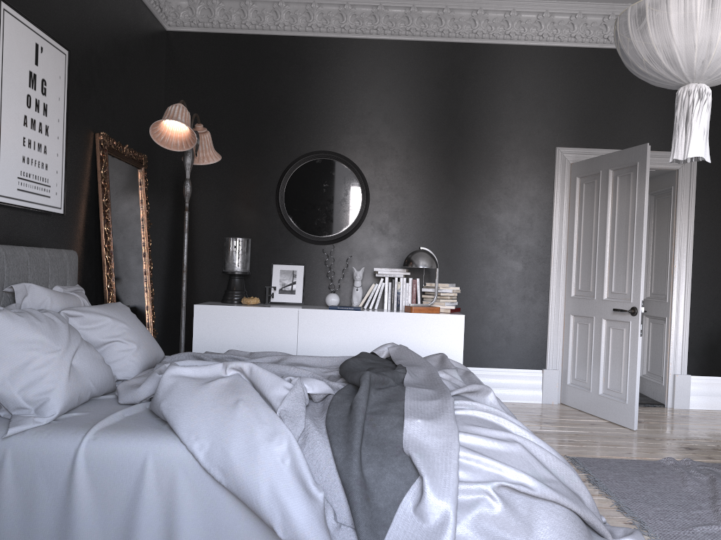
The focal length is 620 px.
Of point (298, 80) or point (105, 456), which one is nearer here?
point (105, 456)

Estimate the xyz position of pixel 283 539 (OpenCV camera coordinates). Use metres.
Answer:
(-0.26, 0.88, 2.14)

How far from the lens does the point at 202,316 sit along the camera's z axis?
552cm

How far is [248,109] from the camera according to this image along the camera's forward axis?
614cm

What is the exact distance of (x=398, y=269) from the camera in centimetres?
583

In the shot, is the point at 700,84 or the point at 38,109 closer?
the point at 700,84

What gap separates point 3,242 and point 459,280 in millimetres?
4013

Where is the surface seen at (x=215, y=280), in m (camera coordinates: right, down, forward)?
(-1.43, -0.02, 6.17)

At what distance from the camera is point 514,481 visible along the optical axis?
2220 mm

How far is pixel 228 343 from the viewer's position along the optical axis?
5524 mm

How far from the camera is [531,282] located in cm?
618

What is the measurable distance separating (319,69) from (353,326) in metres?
2.58

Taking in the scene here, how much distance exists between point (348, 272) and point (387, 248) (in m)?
0.45

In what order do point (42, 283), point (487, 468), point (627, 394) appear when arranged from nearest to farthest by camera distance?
point (487, 468) < point (42, 283) < point (627, 394)

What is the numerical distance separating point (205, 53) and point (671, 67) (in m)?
4.49

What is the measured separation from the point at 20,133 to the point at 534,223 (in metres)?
4.50

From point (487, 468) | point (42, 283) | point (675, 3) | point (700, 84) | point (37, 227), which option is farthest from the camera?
point (37, 227)

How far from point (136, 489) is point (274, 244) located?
4.01 metres

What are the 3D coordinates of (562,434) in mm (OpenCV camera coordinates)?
(1604, 1210, 4948)

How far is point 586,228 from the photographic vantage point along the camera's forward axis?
5914mm

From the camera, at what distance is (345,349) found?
5.53 meters

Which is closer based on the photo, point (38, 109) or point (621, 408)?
point (38, 109)

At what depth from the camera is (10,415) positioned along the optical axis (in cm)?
252
